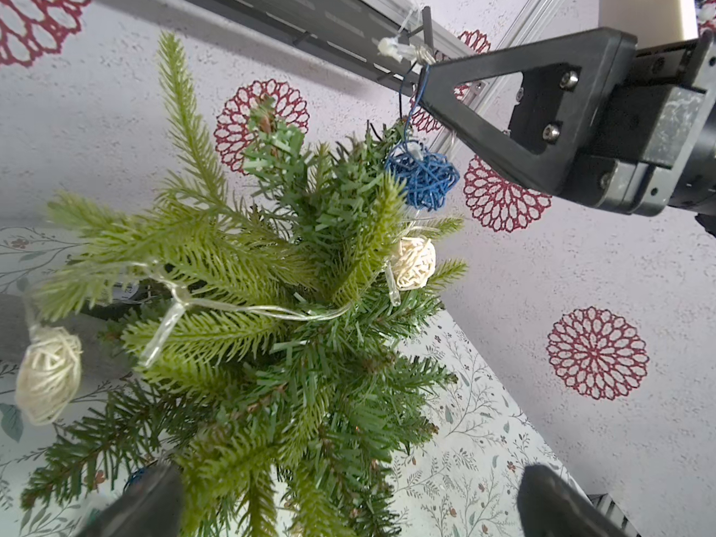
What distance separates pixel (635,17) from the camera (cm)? 15.9 centimetres
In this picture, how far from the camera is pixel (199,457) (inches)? 5.7 inches
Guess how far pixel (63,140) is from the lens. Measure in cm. 47.2 centimetres
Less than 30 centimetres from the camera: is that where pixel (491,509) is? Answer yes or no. no
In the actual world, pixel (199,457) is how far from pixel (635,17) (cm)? 24.9 centimetres
